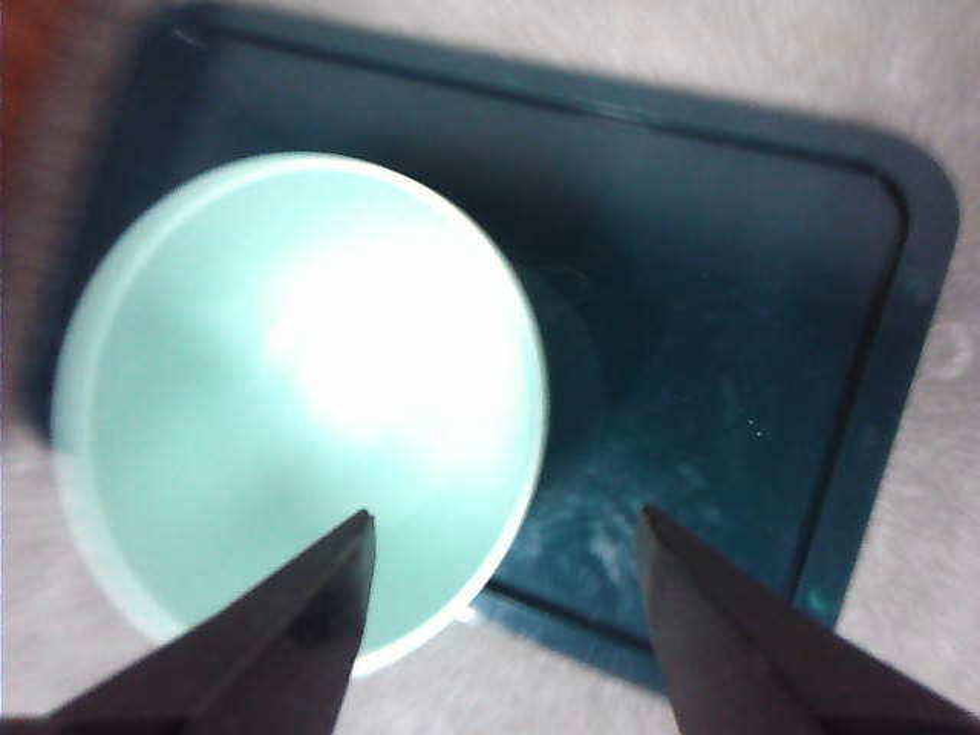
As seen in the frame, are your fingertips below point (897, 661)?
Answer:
No
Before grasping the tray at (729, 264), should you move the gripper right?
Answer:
Yes
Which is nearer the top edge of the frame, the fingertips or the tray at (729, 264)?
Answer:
The tray at (729, 264)
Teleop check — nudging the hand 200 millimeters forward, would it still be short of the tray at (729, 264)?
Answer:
No
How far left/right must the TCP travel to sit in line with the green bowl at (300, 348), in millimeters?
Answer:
left by 64
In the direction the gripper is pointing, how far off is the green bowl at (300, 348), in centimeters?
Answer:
10.0
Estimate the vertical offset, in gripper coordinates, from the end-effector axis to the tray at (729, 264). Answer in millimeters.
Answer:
up by 29
